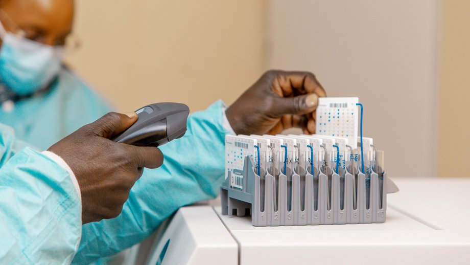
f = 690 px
Query: Check whether the distance from the camera to pixel (28, 199) is below 40 cm.
A. Yes B. No
Result: B.
Query: in the picture how much farther away pixel (290, 78) is than the barcode scanner at (156, 125)
A. 25.5 cm B. 17.5 cm
Result: A.
Query: Measure the barcode scanner at (156, 125) to the white test card at (338, 118), straight line.
A. 25.8 cm B. 55.4 cm C. 119.2 cm D. 256.4 cm
Result: A.
Query: What depth would a depth sensor at the camera report for the white test card at (338, 118)?
A. 95.6 cm B. 421.4 cm C. 200.7 cm
Result: A.
Query: distance camera pixel (110, 170)
A. 83.8 cm B. 124.6 cm
Result: A.
Query: what is distance between pixel (290, 78) and the gray test tube rack at (306, 197)
A. 43.4 cm B. 87.5 cm C. 61.6 cm D. 30.5 cm
Result: D.
Query: Along the viewing direction, how far away is the gray test tube rack?
A. 178.7 cm B. 86.6 cm
Result: B.
Query: In the actual world, pixel (361, 156) is how far from pixel (110, 170)?
A. 31.9 cm B. 62.2 cm C. 121.4 cm
Result: A.
